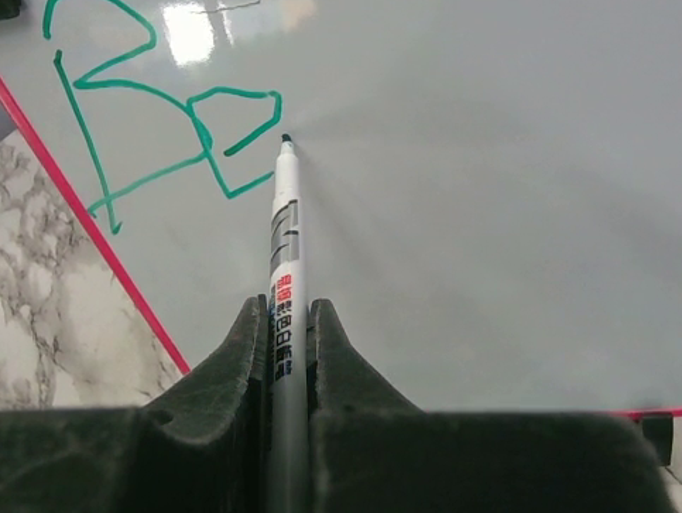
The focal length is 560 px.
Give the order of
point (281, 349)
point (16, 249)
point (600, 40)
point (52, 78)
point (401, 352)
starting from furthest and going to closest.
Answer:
point (16, 249), point (401, 352), point (52, 78), point (600, 40), point (281, 349)

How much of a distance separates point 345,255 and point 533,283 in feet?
0.252

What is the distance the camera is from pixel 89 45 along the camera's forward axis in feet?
0.597

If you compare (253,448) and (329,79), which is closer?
(253,448)

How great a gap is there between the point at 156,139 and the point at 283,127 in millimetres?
49

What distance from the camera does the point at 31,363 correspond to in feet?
1.365

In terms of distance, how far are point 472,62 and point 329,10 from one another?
0.048 metres

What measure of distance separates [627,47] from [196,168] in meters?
0.150

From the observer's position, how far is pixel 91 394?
0.388m

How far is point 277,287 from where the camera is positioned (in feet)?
0.473

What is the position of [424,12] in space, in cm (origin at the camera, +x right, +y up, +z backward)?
(2.5, 7.4, -16.5)

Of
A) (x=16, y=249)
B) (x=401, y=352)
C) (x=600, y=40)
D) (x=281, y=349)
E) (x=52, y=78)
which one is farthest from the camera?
(x=16, y=249)

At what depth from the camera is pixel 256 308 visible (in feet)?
0.450

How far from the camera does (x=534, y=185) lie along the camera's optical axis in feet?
0.652

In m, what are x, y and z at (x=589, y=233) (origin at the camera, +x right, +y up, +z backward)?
(0.093, 0.009, -0.209)

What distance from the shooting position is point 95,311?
0.422 m

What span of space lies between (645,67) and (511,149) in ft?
0.150

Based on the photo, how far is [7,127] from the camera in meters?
0.606

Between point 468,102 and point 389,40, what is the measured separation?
0.109 ft

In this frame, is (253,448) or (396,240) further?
(396,240)

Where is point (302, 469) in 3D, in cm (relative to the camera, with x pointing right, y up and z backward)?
(-0.7, -3.7, -9.7)

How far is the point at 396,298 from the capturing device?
0.239m

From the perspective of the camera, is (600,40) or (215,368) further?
(600,40)
